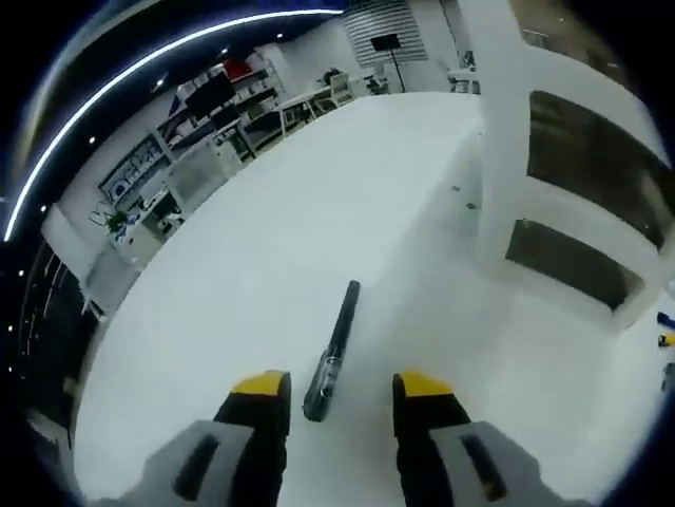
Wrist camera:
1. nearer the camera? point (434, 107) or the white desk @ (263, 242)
white desk @ (263, 242)
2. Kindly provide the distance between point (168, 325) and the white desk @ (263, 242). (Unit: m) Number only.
0.191
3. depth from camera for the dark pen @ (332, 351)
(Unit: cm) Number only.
14.5
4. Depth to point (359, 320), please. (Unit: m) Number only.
0.162
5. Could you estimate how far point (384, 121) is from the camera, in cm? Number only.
43.5
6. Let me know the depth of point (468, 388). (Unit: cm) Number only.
10.6
